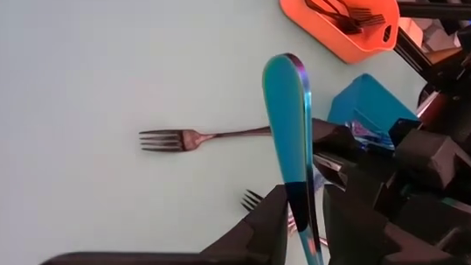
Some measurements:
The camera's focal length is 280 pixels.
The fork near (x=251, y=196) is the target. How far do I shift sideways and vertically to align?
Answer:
4.3 cm to the left, 12.1 cm down.
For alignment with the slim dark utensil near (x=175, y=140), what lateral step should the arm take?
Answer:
12.4 cm to the left.
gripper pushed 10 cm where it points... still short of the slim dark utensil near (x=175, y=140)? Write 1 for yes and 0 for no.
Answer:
1
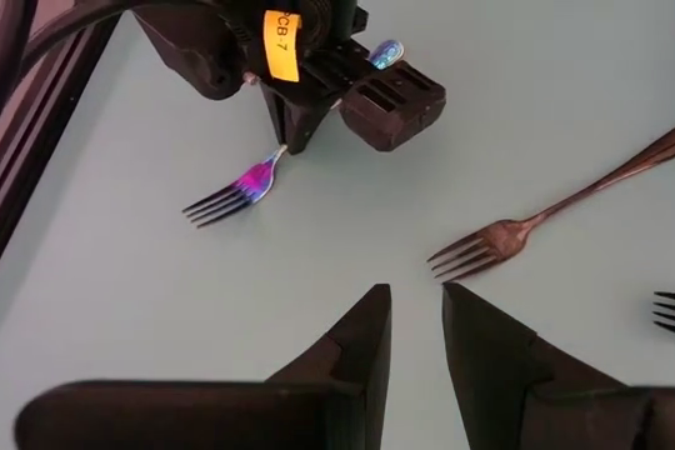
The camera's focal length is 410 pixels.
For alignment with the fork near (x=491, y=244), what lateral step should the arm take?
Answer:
6.3 cm to the right.
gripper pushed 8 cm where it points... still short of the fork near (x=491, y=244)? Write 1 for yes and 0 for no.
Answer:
1
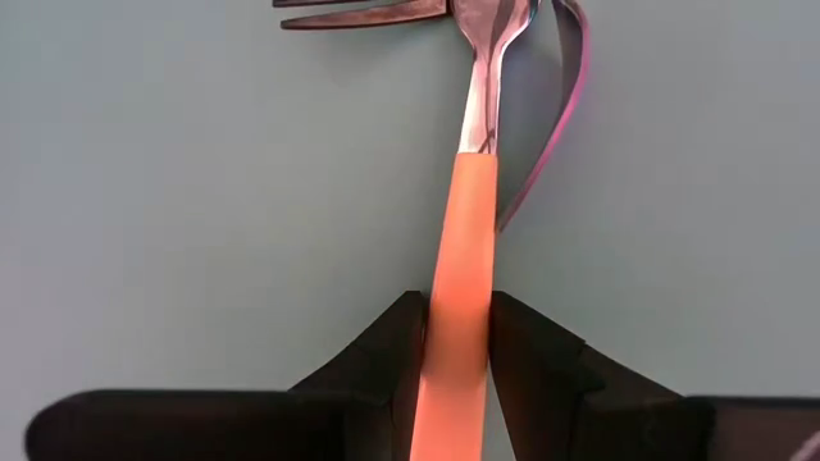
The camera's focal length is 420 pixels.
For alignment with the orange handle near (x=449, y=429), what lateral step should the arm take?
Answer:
0.2 cm to the left.
